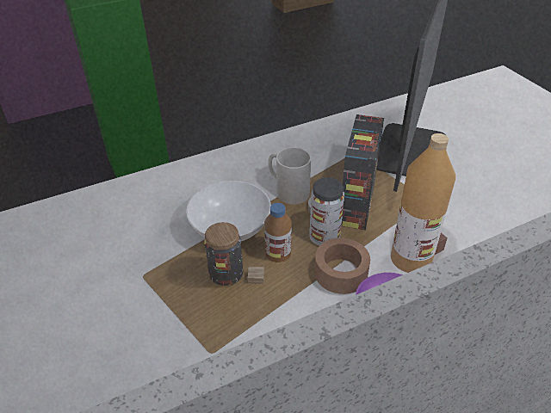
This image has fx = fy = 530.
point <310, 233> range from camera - 116.2cm
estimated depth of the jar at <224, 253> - 101.3cm
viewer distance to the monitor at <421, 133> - 146.0cm
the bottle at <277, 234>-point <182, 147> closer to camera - The bottle at <277, 234>
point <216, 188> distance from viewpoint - 124.2cm
